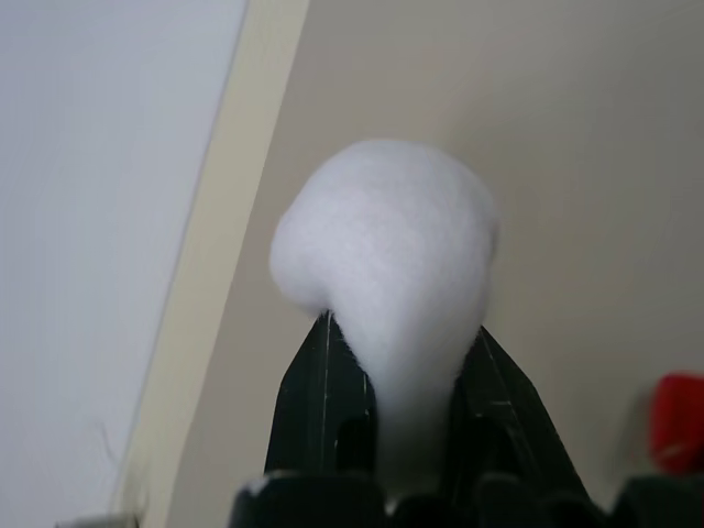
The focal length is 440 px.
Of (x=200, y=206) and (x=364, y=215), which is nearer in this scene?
(x=364, y=215)

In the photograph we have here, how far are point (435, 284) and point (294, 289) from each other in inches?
1.12

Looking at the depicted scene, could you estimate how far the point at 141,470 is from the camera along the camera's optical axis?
51.3cm

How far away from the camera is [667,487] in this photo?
0.166 ft

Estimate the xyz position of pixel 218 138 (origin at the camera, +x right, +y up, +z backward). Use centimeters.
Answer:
(-15.7, 15.2, -50.7)

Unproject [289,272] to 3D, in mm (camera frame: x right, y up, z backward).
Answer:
(-11, -1, -79)

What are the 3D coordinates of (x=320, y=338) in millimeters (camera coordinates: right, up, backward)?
(-5, -11, -66)

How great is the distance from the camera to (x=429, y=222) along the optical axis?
63 millimetres

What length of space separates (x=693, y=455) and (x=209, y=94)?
532 millimetres

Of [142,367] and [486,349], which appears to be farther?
[142,367]

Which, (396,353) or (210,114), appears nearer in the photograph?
(396,353)

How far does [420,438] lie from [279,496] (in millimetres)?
23

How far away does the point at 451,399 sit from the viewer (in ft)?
0.21

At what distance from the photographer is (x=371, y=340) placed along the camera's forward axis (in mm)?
62

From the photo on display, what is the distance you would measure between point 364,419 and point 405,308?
0.02 m

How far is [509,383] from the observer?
6.3 centimetres

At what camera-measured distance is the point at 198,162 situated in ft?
1.68

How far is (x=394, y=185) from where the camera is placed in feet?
0.22

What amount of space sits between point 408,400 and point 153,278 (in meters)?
0.52

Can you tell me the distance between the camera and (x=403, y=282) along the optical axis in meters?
0.06

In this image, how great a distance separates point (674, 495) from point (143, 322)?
1.844 ft
